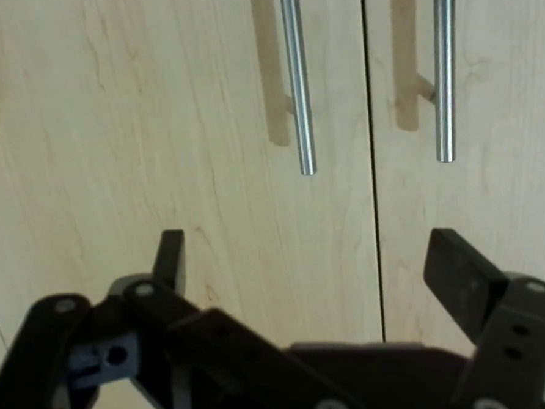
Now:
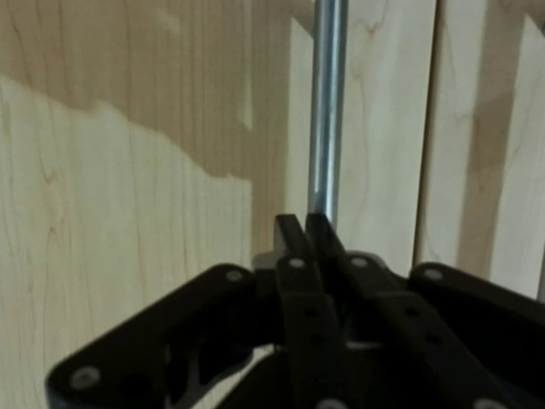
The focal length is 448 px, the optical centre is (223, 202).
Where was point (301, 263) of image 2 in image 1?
on the gripper
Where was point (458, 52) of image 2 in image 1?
out of view
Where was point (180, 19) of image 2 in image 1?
out of view
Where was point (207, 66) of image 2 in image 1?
out of view
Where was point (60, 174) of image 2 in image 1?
[139, 52]
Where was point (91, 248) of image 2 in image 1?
[165, 97]
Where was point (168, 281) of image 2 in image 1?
[214, 110]
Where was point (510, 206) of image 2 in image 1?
[423, 17]
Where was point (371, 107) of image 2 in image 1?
out of view
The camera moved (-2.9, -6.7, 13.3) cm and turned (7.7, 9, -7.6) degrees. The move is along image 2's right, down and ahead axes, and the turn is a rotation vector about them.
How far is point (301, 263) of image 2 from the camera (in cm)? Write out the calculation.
Same point in image 1: it moves with the camera, so can't triangulate
Depth ~ 12.8 cm
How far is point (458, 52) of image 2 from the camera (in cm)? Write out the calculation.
Same point in image 1: out of view, so can't triangulate
Depth ~ 18.4 cm
